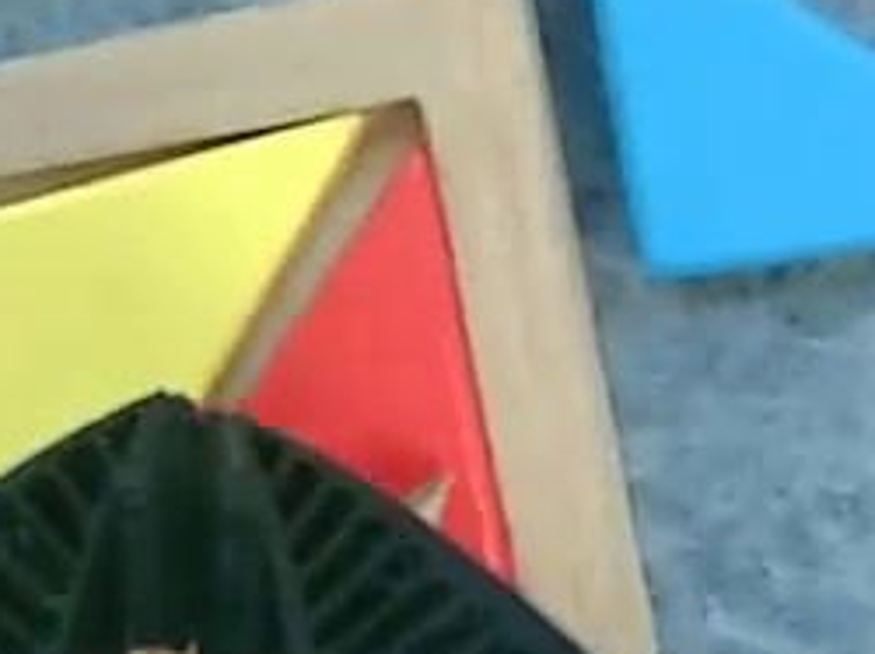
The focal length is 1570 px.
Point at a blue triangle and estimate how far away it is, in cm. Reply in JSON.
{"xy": [775, 145], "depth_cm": 12.1}
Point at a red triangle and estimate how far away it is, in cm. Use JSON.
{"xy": [372, 382], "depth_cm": 13.1}
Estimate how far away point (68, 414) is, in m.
0.138
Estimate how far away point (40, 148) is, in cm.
13.7
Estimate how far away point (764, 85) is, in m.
0.121
